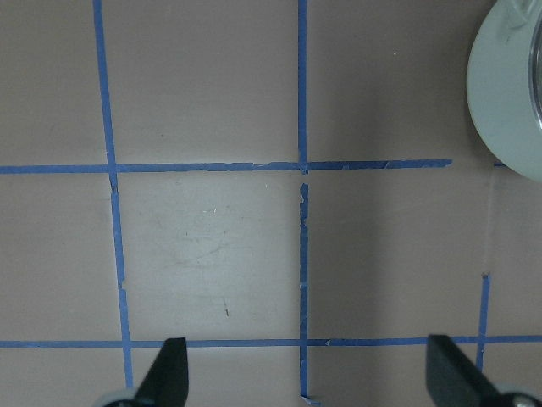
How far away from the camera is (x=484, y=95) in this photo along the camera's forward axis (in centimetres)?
41.7

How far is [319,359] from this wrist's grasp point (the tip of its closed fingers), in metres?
0.415

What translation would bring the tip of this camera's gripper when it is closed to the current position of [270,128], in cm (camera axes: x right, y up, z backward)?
(-1.7, 15.0, -32.5)

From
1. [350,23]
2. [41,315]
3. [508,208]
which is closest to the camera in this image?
[350,23]

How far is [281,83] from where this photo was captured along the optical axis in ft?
1.560

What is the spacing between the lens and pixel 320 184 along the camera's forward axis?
0.497 metres

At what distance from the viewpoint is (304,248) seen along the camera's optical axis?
20.17 inches

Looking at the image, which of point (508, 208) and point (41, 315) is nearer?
point (508, 208)

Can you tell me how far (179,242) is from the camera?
513mm

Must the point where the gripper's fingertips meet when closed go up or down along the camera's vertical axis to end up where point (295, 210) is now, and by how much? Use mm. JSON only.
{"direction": "up", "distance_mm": 48}

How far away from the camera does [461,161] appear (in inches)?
19.31

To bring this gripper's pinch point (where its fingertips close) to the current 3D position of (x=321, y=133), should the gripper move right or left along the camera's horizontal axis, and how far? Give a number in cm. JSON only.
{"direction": "right", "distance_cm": 4.6}

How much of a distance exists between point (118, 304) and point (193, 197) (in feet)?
0.600

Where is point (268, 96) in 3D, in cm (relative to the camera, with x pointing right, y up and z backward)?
(-0.7, 13.0, -47.8)

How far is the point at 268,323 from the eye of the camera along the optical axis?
53.2 centimetres

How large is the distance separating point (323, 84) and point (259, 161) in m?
0.121

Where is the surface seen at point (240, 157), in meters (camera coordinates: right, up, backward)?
(-0.042, 0.057, -0.492)

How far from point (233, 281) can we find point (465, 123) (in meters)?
0.355

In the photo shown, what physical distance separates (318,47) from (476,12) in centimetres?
18.9

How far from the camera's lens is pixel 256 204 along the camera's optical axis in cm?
50.3

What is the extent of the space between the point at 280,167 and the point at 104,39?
0.261 m

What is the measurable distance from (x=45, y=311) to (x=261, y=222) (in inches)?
12.61

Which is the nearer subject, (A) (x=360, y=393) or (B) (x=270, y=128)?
(B) (x=270, y=128)

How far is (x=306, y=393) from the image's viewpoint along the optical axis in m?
0.550

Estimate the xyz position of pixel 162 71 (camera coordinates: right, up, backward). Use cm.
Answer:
(-13.6, 15.9, -47.4)

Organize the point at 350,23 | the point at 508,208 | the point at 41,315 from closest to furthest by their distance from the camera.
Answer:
1. the point at 350,23
2. the point at 508,208
3. the point at 41,315

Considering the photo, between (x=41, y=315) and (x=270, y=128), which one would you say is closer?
(x=270, y=128)
